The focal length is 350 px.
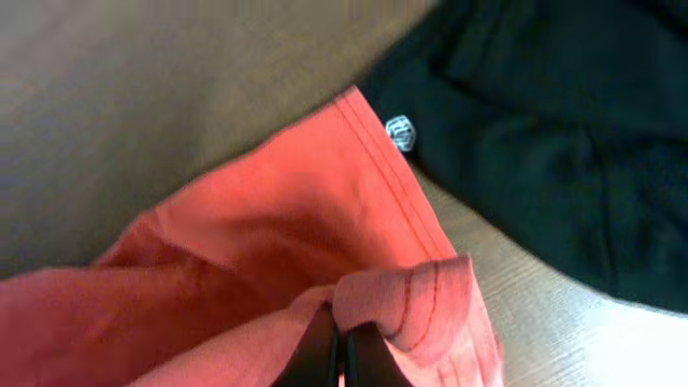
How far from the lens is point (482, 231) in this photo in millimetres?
193

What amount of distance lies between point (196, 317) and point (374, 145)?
0.481ft

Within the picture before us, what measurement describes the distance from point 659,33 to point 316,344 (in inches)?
8.47

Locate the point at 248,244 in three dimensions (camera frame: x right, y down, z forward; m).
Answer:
(-0.053, 0.030, 0.202)

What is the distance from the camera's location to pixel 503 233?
0.628 feet

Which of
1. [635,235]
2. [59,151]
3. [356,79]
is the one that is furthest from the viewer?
[59,151]

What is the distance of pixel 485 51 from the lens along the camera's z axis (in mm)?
186

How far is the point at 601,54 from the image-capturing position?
0.17 meters

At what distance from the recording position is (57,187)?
25.6 centimetres

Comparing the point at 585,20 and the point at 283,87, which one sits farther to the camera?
the point at 283,87

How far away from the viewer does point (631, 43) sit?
170 millimetres

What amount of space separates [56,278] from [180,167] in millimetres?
106

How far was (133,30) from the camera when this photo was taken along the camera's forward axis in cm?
26.0

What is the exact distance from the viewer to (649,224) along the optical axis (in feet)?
0.56

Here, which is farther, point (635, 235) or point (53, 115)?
point (53, 115)

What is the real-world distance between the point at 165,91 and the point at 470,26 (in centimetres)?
20.5

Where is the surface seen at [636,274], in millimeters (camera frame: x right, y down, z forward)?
(146, 41, 171)

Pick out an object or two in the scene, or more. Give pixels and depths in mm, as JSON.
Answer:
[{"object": "shirt", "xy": [269, 237], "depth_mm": 200}]
